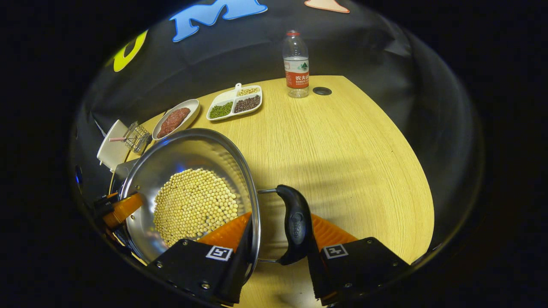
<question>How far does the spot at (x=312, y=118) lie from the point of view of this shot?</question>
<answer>Around 0.27m.</answer>
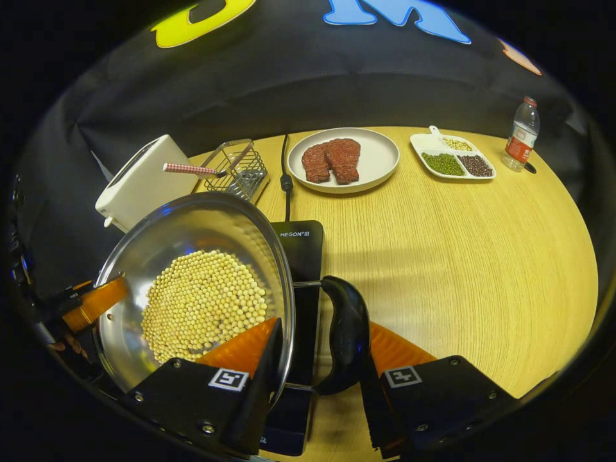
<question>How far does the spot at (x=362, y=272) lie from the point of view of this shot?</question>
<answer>Around 0.23m.</answer>
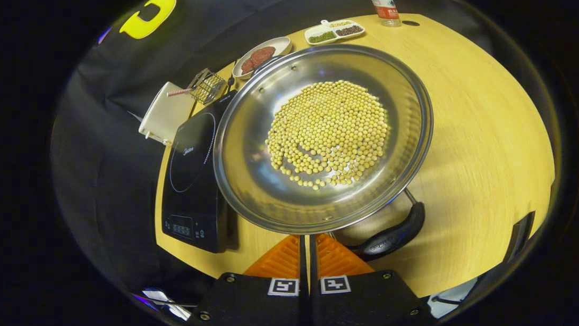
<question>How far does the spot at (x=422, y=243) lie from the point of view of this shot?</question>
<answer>Around 0.12m.</answer>
